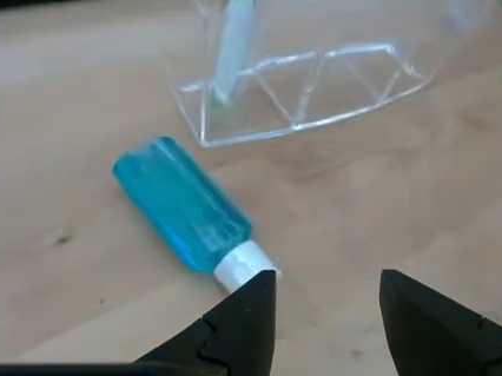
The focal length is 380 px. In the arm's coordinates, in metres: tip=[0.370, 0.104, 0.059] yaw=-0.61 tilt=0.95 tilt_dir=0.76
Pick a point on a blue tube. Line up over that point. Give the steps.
Blue tube: at (184, 218)
Where the gripper would land: (275, 341)
Error right in the image ≈ -0.045 m
Error up in the image ≈ 0.044 m
Image right, in the arm's axes = (cos(yaw), sin(yaw)) = (cos(-0.61), sin(-0.61)) = (0.820, -0.573)
Image up, in the arm's axes = (-sin(yaw), cos(yaw)) = (0.573, 0.820)
Move = error right × image right + error up × image up = -0.045 × (0.820, -0.573) + 0.044 × (0.573, 0.820) = (-0.012, 0.062) m
Target = tip + move = (0.370, 0.104) + (-0.012, 0.062) = (0.358, 0.166) m
Distance to move = √((-0.012)² + 0.062²) = 0.063 m
Already lined up (within 0.02 m)? 0.063 ≥ 0.02, so no
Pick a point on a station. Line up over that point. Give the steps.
Station: at (306, 87)
Where the gripper would land: (275, 341)
Error right in the image ≈ 0.017 m
Error up in the image ≈ 0.163 m
Image right, in the arm's axes = (cos(yaw), sin(yaw)) = (cos(-0.61), sin(-0.61)) = (0.820, -0.573)
Image up, in the arm's axes = (-sin(yaw), cos(yaw)) = (0.573, 0.820)
Move = error right × image right + error up × image up = 0.017 × (0.820, -0.573) + 0.163 × (0.573, 0.820) = (0.107, 0.124) m
Target = tip + move = (0.370, 0.104) + (0.107, 0.124) = (0.477, 0.228) m
Distance to move = √(0.107² + 0.124²) = 0.164 m
Already lined up (within 0.02 m)? 0.164 ≥ 0.02, so no
